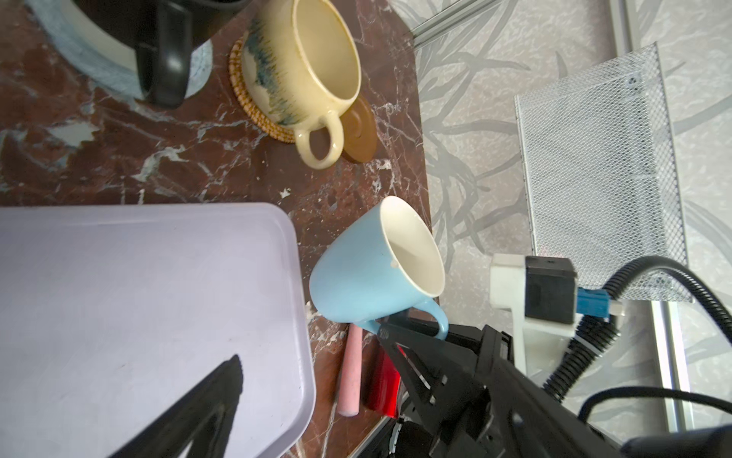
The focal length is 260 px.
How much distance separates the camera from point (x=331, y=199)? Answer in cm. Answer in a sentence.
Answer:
From the viewpoint of this photo, point (x=331, y=199) is 34.5 cm away.
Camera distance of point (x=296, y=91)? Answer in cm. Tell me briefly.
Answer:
The camera is separated from point (x=296, y=91) by 21.3 cm.
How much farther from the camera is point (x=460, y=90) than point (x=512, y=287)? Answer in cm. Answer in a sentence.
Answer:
The offset in depth of point (x=460, y=90) relative to point (x=512, y=287) is 47.3 cm.
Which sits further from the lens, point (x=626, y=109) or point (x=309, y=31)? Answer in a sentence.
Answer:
Ranking point (x=309, y=31) and point (x=626, y=109) by depth, the farther comes out as point (x=626, y=109).
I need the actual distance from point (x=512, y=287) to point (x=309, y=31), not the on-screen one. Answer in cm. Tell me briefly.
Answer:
distance from point (x=512, y=287) to point (x=309, y=31) is roughly 27.4 cm
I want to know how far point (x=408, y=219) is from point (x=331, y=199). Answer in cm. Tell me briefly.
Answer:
distance from point (x=408, y=219) to point (x=331, y=199) is roughly 14.0 cm
